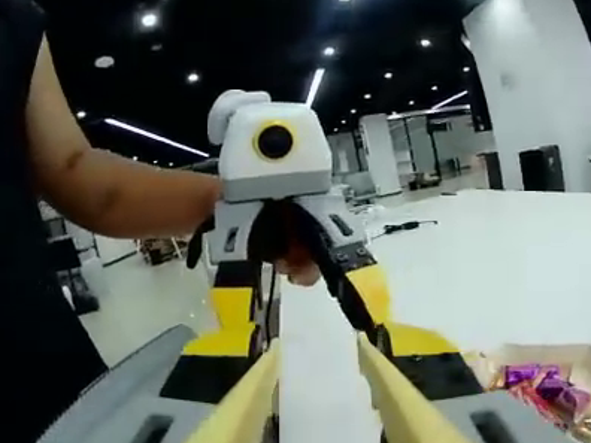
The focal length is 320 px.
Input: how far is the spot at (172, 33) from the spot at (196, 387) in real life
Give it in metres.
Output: Somewhere around 3.60 metres.
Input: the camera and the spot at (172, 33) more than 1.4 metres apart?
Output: Yes
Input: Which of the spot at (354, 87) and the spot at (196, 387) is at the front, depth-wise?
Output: The spot at (196, 387), it seems.
